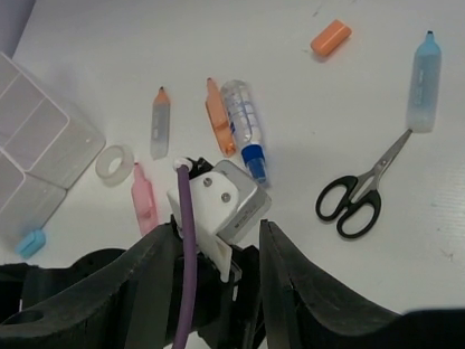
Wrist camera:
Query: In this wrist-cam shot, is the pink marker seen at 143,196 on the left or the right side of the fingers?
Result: left
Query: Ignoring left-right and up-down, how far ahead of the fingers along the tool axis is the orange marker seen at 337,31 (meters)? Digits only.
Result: 0.34
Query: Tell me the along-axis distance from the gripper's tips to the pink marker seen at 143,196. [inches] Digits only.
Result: 10
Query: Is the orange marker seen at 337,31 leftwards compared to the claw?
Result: No.
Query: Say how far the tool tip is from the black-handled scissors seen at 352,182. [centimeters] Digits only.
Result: 29
